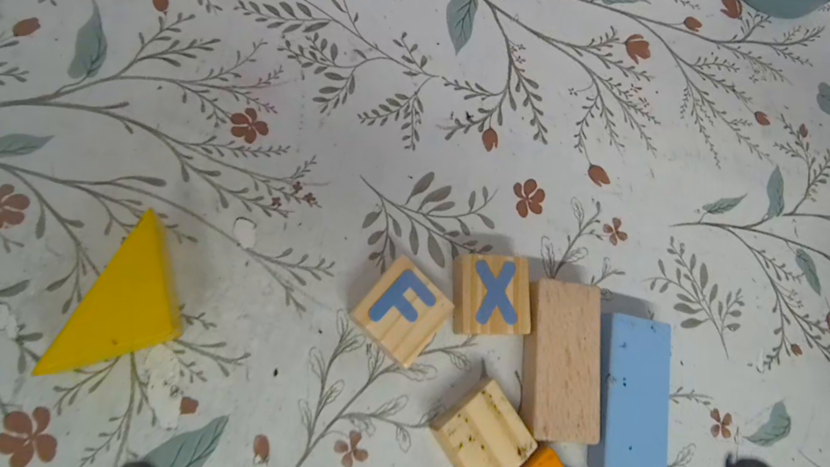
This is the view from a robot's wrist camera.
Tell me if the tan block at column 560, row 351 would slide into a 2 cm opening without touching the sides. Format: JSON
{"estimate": false}
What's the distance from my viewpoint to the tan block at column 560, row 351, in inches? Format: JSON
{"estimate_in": 10}
